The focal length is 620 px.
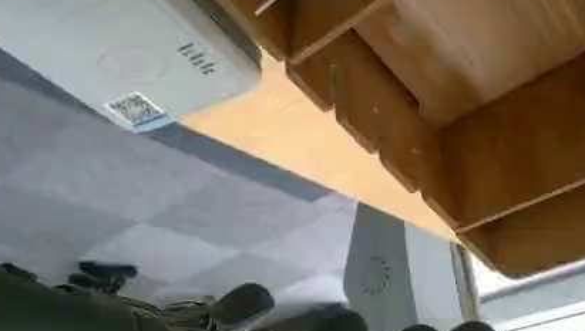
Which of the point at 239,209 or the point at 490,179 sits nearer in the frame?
the point at 490,179

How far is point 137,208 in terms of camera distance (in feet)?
7.486

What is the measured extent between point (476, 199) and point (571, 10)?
0.082 meters

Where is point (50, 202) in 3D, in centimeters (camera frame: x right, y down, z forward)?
(-83.8, 13.1, 220.1)

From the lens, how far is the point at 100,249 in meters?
2.606

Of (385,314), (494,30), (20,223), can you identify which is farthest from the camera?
(20,223)

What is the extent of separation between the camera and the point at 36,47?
27.9cm

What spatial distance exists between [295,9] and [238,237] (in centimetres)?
244.5

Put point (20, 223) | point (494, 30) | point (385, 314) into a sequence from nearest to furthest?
point (494, 30)
point (385, 314)
point (20, 223)

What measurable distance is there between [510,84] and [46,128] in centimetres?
172.2

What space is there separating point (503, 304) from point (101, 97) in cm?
383.9

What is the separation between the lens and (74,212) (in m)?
2.276

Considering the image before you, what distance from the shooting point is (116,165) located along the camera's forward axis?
2.000 m

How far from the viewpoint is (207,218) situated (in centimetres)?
241.8

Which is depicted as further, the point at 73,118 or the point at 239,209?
the point at 239,209

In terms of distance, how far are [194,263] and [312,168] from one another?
2.493 meters

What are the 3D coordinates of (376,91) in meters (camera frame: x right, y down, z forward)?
(0.035, -0.030, 0.252)

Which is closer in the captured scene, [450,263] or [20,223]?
[450,263]

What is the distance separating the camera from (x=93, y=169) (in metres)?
2.016

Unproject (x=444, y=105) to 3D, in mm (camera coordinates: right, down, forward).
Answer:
(68, -26, 270)

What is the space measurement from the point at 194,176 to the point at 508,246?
6.194 feet

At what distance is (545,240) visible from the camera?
0.825 ft

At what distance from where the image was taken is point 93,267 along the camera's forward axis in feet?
9.192
